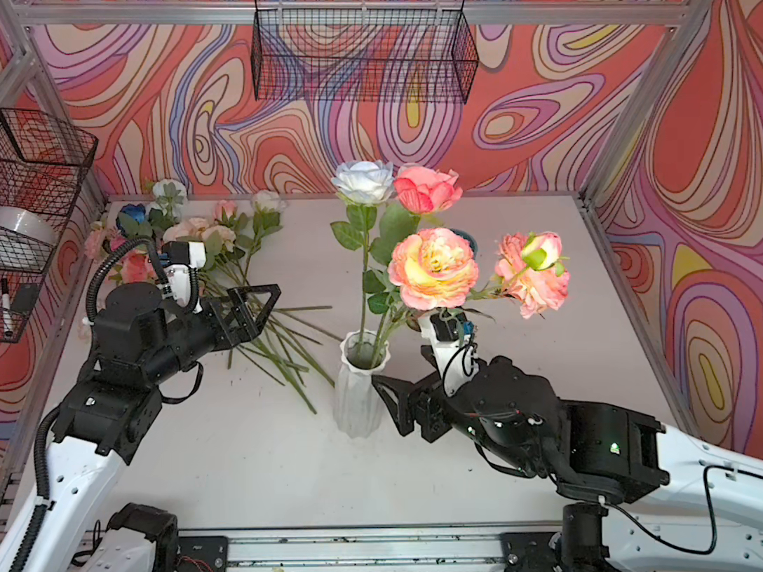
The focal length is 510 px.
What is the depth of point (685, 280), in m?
0.964
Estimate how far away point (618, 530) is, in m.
0.628
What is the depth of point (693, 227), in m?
0.934
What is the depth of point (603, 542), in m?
0.635
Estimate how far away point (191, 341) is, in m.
0.603
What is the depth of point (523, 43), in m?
1.006
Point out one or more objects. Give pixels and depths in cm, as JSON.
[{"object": "silver tape roll", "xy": [19, 223], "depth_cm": 74.4}, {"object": "blue artificial rose", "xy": [137, 212], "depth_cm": 108.1}]
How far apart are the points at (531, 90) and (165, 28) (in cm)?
75.3
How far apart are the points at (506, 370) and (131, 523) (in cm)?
50.3
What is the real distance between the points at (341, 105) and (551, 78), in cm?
44.1
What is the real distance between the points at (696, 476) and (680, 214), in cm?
67.8
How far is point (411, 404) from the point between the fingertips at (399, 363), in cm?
9.7
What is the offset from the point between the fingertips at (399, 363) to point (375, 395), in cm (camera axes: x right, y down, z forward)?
-2.3, 6.2, 7.4
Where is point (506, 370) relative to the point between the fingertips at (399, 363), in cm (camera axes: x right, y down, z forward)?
7.3, -3.5, -18.4
